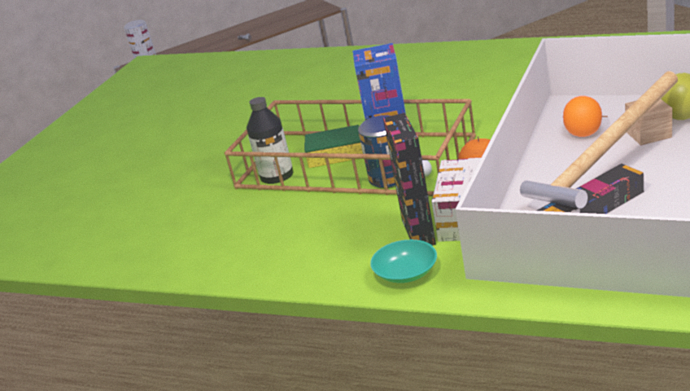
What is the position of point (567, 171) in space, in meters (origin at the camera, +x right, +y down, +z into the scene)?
(0.339, -0.037, 1.356)

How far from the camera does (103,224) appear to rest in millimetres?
1642

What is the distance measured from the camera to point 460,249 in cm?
135.8

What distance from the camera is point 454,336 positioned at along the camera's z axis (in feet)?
8.537

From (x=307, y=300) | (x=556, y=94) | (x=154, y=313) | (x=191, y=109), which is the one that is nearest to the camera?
(x=307, y=300)

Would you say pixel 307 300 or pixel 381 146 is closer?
pixel 307 300

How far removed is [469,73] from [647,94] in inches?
20.89

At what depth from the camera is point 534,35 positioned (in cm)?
443.1

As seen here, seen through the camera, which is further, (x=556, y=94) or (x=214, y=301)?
(x=556, y=94)

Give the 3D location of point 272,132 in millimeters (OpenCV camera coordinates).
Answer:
(-130, -114, 1604)

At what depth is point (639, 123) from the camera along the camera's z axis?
1.493 m

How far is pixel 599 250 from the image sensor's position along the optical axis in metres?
1.180

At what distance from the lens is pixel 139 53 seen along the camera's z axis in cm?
265.4

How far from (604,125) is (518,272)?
1.563 ft

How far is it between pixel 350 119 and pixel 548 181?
501 mm

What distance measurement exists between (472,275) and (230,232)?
456 millimetres

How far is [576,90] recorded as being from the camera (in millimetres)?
1715
